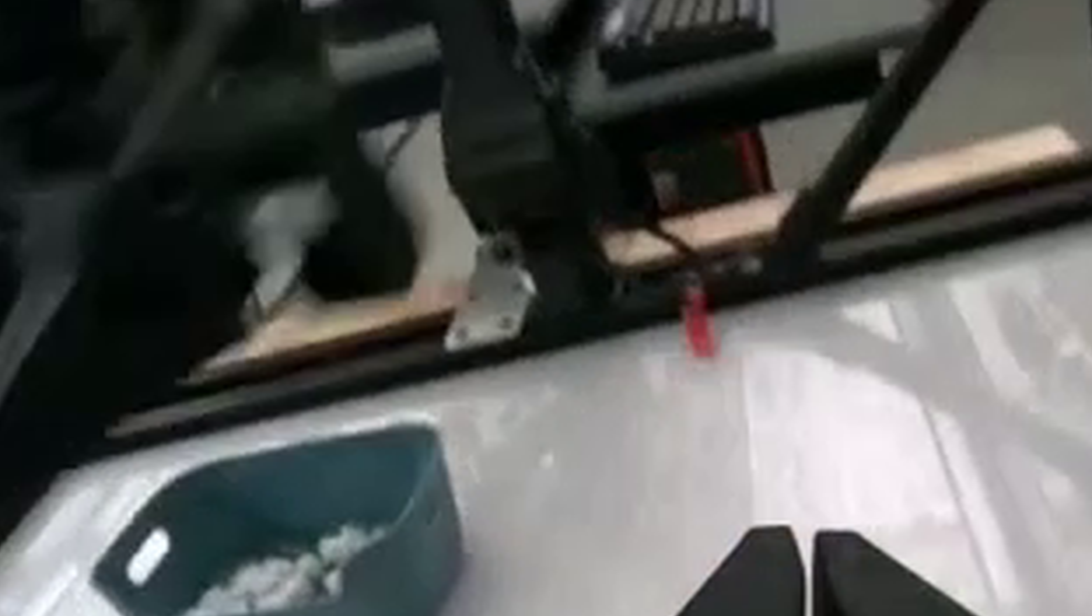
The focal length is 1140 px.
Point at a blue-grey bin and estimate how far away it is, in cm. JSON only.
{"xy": [253, 509], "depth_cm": 56.5}
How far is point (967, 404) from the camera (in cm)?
54.4
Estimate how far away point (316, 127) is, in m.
0.26
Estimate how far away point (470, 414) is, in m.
0.66
